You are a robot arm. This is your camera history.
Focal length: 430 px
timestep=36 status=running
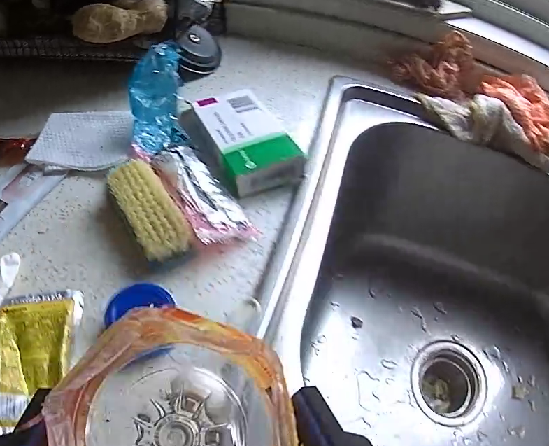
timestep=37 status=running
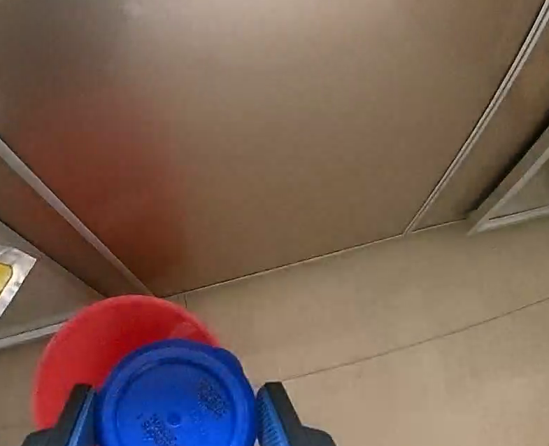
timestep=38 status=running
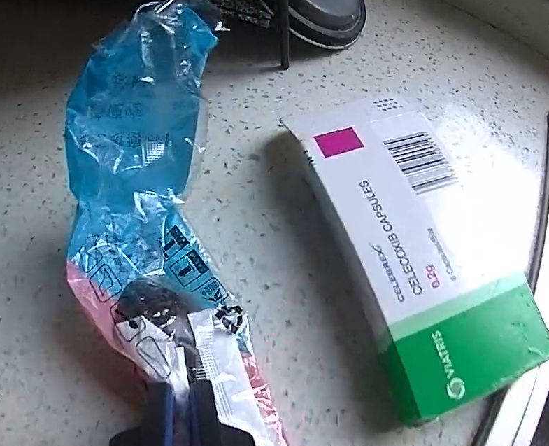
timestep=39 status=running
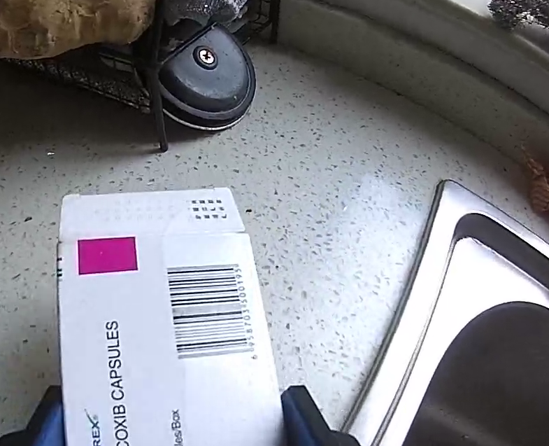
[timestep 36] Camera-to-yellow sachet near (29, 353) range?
About 0.212m from the camera.

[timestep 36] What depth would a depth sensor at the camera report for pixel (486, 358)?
About 0.456m.

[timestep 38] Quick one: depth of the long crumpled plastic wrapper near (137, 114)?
0.114m or so.

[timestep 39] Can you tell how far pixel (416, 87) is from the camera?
Somewhere near 0.276m.

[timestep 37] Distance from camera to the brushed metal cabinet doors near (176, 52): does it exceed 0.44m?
no

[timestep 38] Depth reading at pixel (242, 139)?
The camera is 0.182m from pixel (242, 139).

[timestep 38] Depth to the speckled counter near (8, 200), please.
Approximately 0.163m.

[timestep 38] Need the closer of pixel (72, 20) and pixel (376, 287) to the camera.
Pixel (376, 287) is nearer.

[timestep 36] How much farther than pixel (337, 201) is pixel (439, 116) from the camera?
Estimated 0.073m.

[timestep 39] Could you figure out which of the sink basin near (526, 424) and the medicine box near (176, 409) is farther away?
That would be the sink basin.

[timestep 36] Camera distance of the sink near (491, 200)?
0.445m, roughly.

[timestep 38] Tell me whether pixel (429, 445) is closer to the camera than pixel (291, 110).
yes

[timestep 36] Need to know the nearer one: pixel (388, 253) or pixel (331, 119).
Pixel (331, 119) is nearer the lens.

